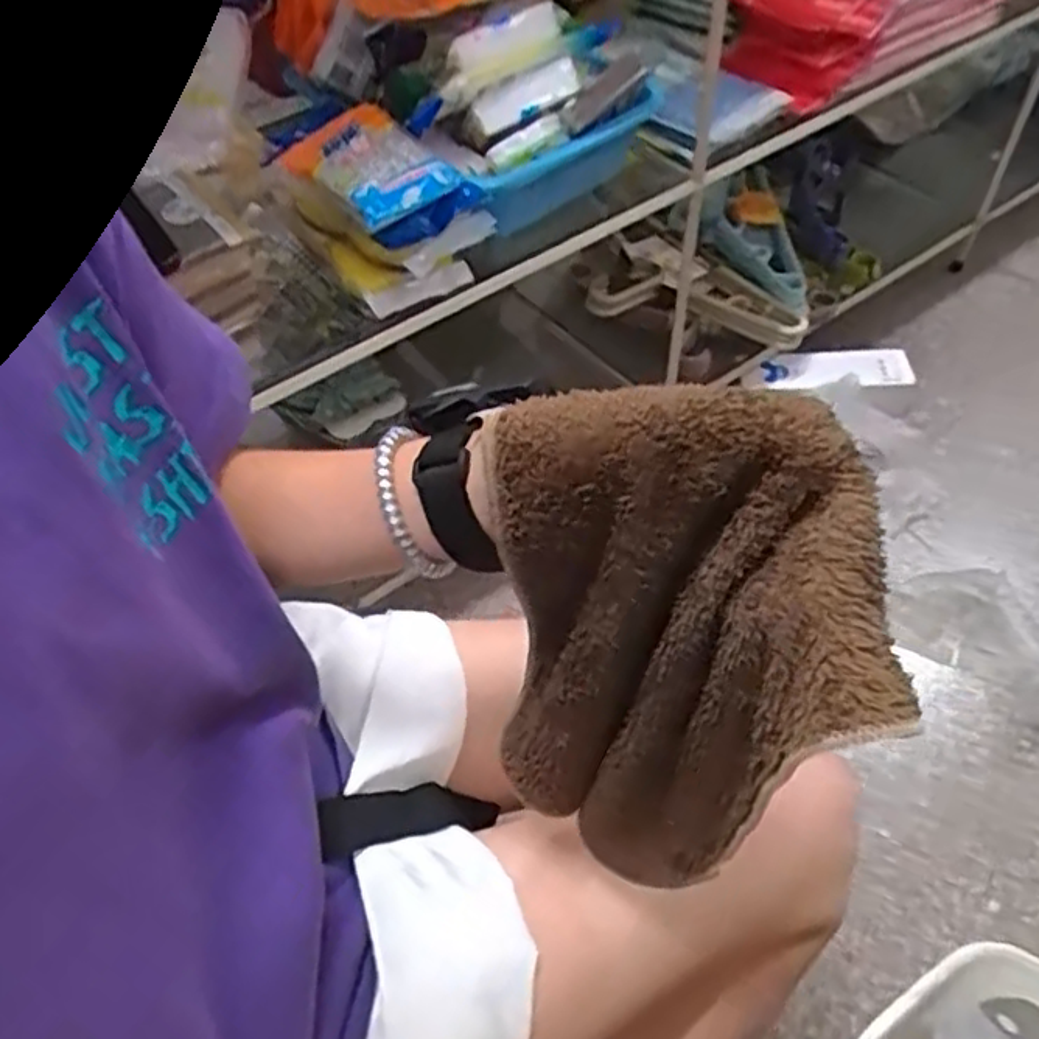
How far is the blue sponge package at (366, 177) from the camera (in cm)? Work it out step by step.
Endpoints: (309, 134), (439, 235)
Physical size ≈ 15.1 cm
Size in the image = √((439 − 309)² + (235 − 134)²) = 165 px
Focal length ≈ 890 px
Depth = focal length × physical size / size in the image = 890 × 15.1 / 165 = 81.4 cm
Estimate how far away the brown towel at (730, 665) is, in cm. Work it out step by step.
Endpoints: (686, 385), (686, 887)
Physical size ≈ 21.5 cm
Size in the image = 887 − 385 = 502 px
Depth = focal length × physical size / size in the image = 890 × 21.5 / 502 = 38.1 cm
